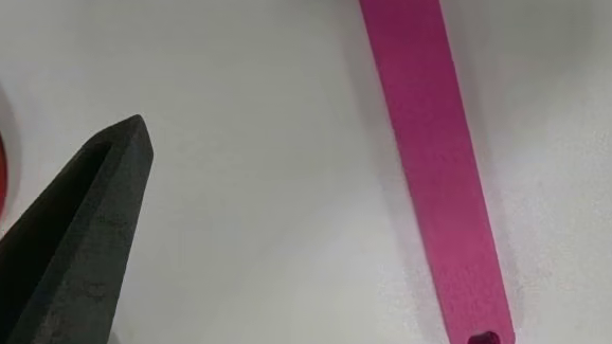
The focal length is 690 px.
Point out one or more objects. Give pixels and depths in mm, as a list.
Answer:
- lone pink bar [428,124]: 164 mm

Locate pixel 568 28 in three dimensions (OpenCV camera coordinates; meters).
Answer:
(0.064, -0.035, 0.161)

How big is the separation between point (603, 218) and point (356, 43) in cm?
8.2

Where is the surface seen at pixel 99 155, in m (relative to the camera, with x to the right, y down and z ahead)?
(-0.032, -0.003, 0.110)

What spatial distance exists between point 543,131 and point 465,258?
0.127 feet

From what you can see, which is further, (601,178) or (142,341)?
(142,341)

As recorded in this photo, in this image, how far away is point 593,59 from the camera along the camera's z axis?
0.536ft

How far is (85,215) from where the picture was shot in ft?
0.314

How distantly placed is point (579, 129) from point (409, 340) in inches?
2.97

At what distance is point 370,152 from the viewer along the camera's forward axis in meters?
0.174

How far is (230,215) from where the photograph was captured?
0.182 meters

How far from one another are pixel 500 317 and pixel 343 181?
0.186ft

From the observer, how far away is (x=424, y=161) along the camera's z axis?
0.168 m

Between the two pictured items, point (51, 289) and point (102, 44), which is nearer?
point (51, 289)

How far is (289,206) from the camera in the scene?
0.181 meters

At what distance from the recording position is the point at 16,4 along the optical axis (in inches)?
6.50

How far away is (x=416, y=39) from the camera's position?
157mm

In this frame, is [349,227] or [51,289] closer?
[51,289]
